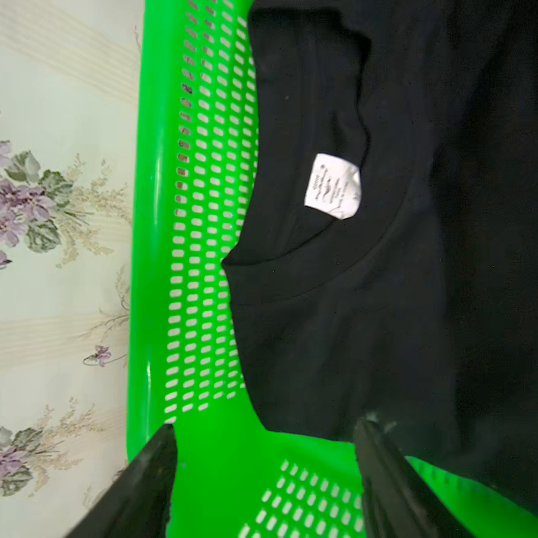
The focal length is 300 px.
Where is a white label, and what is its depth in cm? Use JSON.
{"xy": [333, 195], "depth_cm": 17.2}
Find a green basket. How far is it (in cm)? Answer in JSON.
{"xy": [261, 483], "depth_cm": 18.8}
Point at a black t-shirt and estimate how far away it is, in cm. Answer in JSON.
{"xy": [488, 314], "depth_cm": 13.7}
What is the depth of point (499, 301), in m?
0.133
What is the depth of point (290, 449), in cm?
20.6
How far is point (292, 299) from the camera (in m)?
0.183
